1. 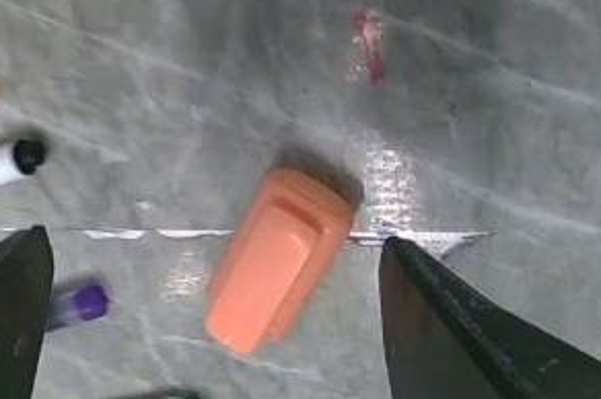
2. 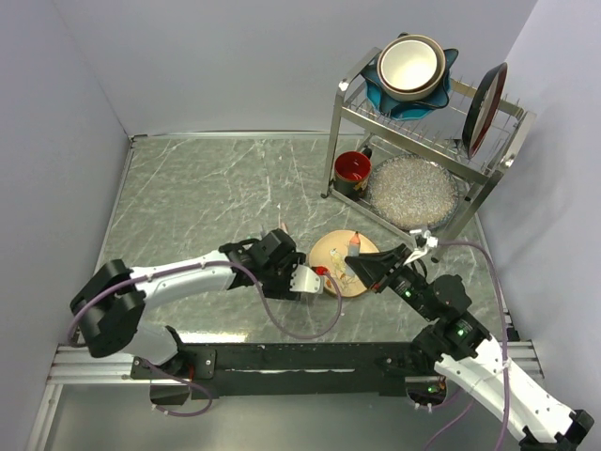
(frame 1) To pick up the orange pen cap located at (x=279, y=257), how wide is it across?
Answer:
0.023 metres
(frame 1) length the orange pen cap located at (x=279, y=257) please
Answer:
0.048 metres
